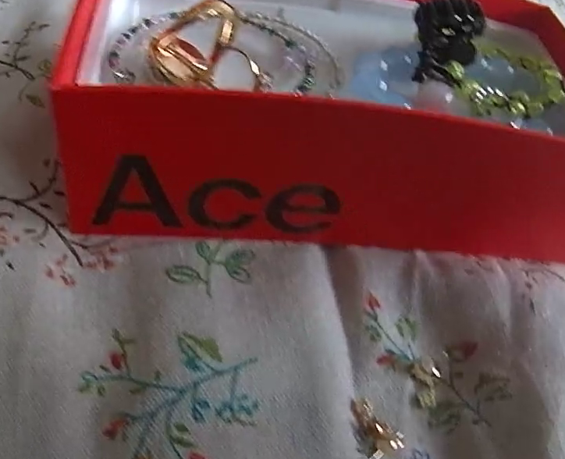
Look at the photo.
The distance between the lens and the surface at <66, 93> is 5.1 in.
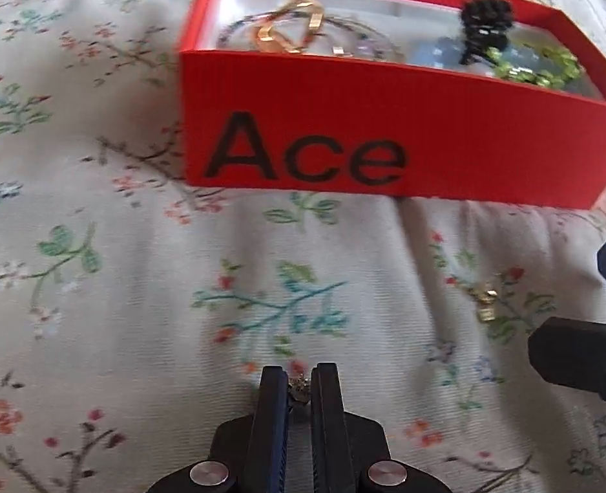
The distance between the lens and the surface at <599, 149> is 6.4 in.
